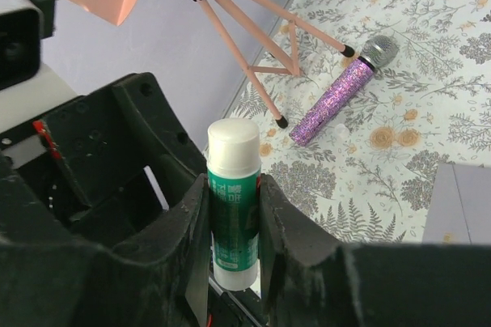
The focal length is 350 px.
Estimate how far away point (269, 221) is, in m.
0.10
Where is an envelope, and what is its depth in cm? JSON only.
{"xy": [482, 205], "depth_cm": 43.8}
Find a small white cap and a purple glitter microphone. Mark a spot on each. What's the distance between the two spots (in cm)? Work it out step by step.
Small white cap: at (232, 133), depth ≈ 11.5 cm
Purple glitter microphone: at (380, 50), depth ≈ 58.2 cm
Difference in the image plane ≈ 28.2 cm
Depth difference = 58.2 − 11.5 = 46.7 cm
Distance = √(difference in the image plane² + depth difference²) = √(28.2² + 46.7²) = 54.6 cm
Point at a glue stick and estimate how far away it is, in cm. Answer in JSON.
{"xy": [234, 163], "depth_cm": 11.6}
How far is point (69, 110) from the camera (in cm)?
16.5
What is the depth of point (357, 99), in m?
0.62
